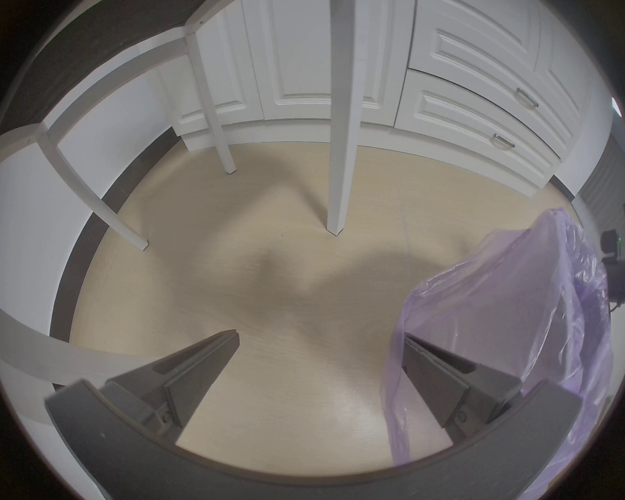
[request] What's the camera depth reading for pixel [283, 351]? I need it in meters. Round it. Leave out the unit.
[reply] 0.23
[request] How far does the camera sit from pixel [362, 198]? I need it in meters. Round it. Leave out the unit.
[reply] 0.37
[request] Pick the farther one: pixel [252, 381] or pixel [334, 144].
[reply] pixel [252, 381]
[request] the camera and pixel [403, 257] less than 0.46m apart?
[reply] yep
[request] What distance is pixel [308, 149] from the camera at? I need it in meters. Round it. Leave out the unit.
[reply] 0.49
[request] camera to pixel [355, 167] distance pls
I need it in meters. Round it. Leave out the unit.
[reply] 0.43
